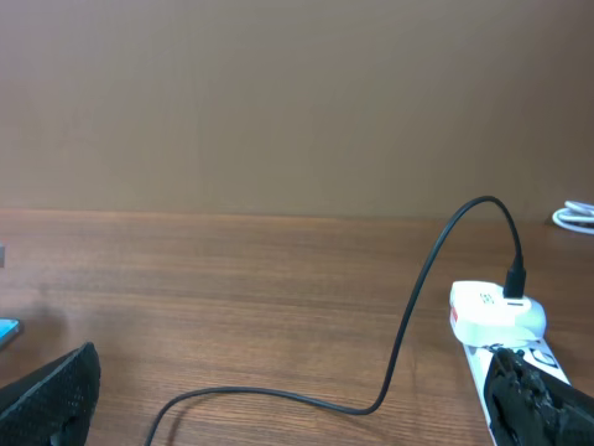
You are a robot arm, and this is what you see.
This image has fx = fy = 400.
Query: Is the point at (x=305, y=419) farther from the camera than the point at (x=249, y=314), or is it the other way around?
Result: The point at (x=249, y=314)
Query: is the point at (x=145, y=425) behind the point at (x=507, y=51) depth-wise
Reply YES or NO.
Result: NO
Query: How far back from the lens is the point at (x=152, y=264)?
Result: 20 in
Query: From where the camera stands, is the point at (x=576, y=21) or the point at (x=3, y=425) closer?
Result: The point at (x=3, y=425)
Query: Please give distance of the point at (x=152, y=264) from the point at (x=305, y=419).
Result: 12 in
